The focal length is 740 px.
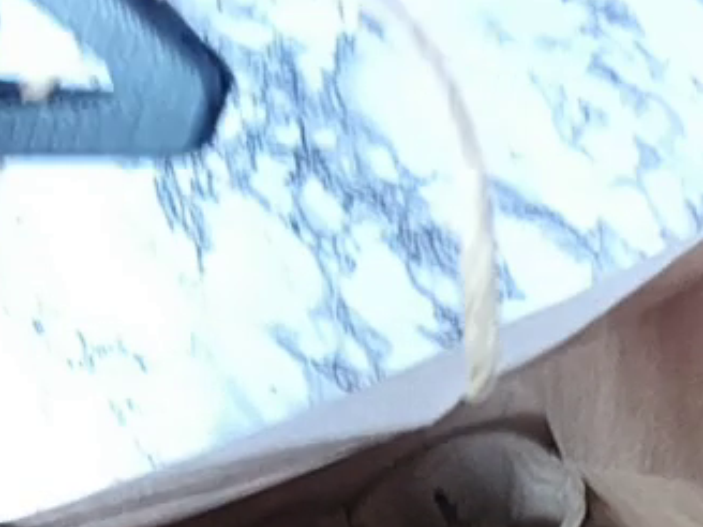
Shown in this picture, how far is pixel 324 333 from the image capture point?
1.409ft

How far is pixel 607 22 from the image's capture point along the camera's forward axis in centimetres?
49.9

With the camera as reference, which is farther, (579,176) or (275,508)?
(579,176)

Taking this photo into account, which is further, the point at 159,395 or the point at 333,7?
the point at 333,7

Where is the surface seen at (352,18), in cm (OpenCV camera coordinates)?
(-0.1, -17.3, 50.5)

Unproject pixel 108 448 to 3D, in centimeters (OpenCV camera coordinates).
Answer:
(-14.3, 10.8, 41.0)

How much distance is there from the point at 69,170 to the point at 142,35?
0.409 meters

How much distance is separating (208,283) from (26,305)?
4.80 inches

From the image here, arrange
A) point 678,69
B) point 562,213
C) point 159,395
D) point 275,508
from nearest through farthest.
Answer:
point 275,508, point 159,395, point 562,213, point 678,69

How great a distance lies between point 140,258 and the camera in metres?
0.450

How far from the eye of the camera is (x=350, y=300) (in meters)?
0.435

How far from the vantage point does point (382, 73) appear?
488 mm

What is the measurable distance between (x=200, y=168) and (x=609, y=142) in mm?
269

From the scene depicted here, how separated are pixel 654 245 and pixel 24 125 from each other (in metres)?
0.412

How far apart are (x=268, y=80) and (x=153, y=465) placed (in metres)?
0.260

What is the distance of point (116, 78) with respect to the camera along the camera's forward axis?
0.101 metres

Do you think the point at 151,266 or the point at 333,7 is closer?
the point at 151,266

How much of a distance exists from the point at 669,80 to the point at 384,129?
20.9 cm

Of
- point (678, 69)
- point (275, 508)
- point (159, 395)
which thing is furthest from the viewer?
point (678, 69)

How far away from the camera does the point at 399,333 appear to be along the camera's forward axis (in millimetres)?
428

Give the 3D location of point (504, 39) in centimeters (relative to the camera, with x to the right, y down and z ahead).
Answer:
(10.6, -15.7, 49.5)

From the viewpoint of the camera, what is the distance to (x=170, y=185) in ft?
1.528

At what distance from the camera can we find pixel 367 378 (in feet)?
1.373
